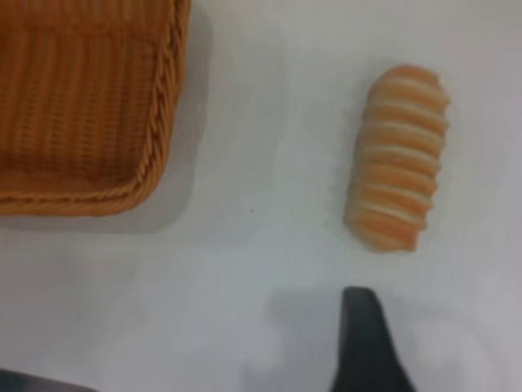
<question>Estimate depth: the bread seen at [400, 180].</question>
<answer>13.7 in</answer>
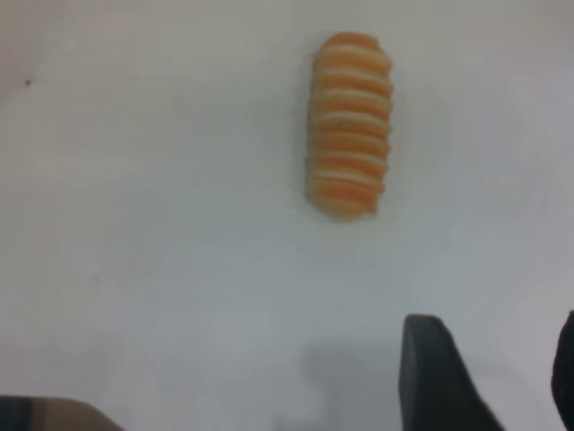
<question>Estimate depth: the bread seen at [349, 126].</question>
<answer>15.4 in</answer>
